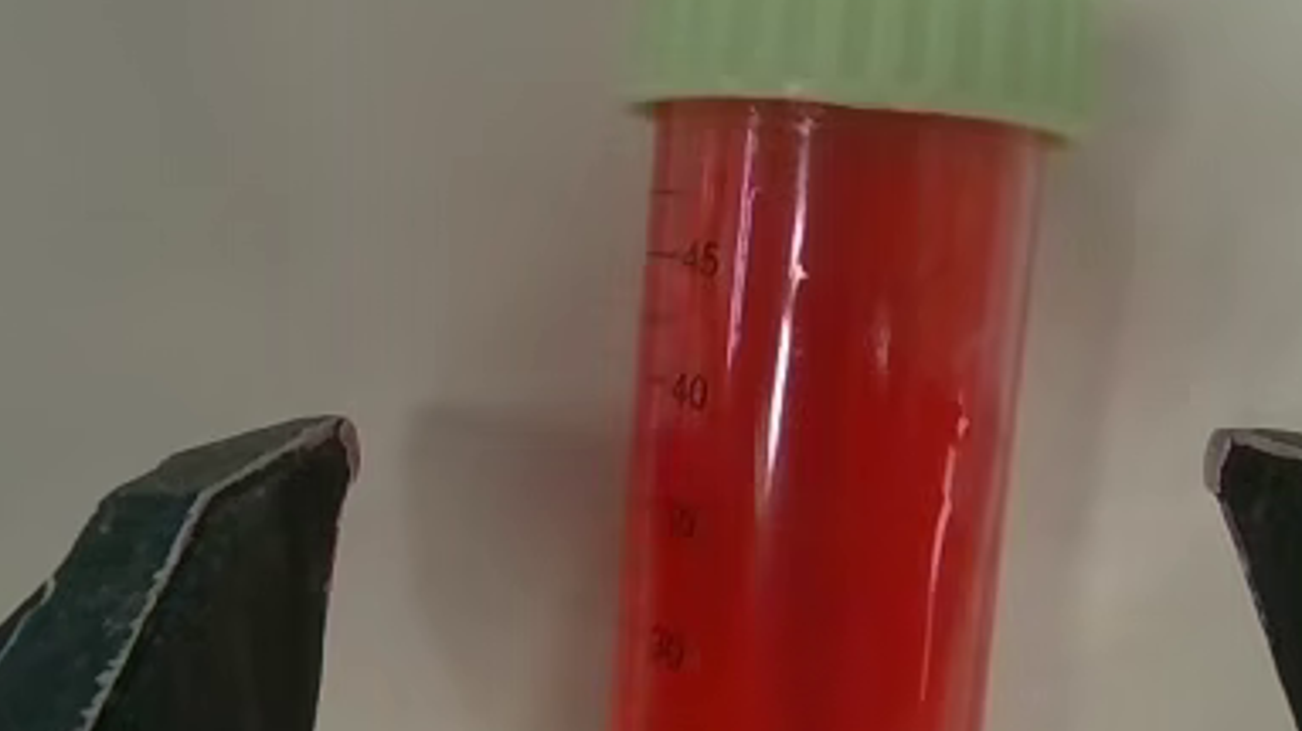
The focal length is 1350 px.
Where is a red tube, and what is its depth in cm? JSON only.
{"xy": [817, 593], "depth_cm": 10.5}
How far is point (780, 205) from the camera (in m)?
0.10
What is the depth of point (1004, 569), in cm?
12.5
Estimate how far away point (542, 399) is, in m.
0.13
